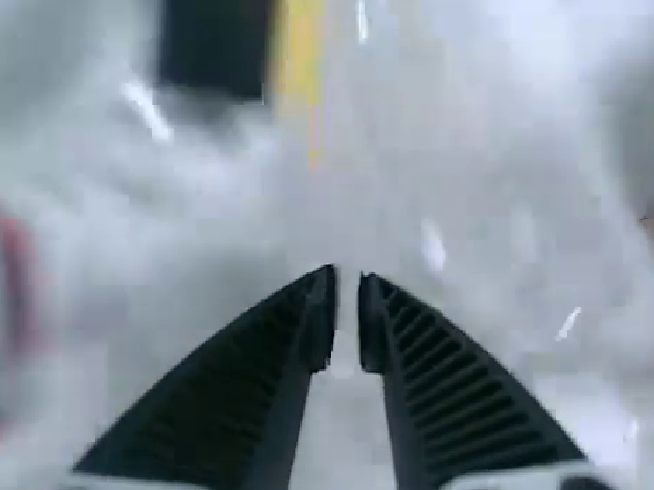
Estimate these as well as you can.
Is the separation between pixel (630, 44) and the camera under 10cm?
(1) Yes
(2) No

2

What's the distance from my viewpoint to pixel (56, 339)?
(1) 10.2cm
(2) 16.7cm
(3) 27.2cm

2

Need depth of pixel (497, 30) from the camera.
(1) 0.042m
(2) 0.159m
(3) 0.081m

2

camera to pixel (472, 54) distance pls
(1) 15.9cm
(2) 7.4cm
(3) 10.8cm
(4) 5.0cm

1

